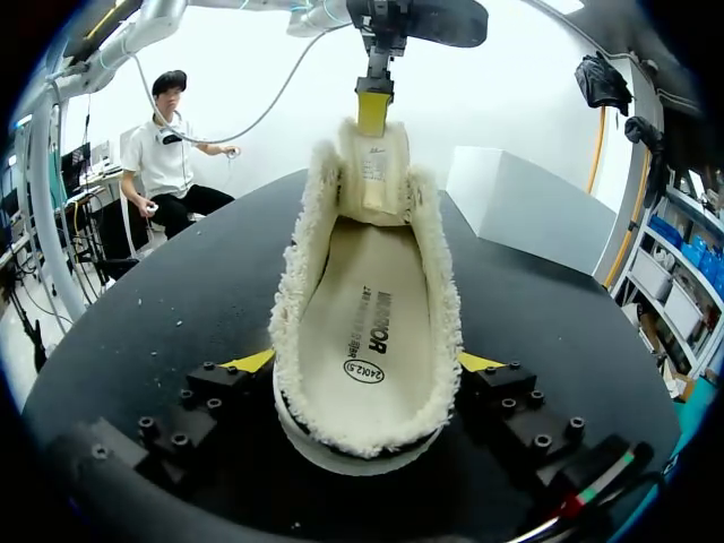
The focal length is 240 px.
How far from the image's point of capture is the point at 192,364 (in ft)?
0.324

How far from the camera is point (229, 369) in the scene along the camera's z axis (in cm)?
7.4

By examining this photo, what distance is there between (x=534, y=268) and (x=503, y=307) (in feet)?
0.490

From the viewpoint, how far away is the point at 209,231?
0.762ft

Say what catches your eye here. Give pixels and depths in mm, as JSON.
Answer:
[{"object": "insole", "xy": [364, 328], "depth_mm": 111}, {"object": "tongue", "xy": [373, 171], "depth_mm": 162}]

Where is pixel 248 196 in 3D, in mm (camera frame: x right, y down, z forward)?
(-196, -125, 358)

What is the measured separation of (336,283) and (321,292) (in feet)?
0.041

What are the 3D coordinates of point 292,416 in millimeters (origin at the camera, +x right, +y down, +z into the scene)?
(-22, 46, 62)

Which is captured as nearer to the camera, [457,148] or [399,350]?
[399,350]

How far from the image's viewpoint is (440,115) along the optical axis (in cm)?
109.4

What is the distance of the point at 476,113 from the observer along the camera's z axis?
1.032 metres

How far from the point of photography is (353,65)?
1.032 meters

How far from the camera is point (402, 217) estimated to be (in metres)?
0.166

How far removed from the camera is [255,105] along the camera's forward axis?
115.3cm

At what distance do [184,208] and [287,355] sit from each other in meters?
1.313

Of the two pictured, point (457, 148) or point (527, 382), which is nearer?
point (527, 382)

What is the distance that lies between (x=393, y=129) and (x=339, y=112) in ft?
4.397

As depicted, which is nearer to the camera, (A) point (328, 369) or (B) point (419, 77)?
(A) point (328, 369)
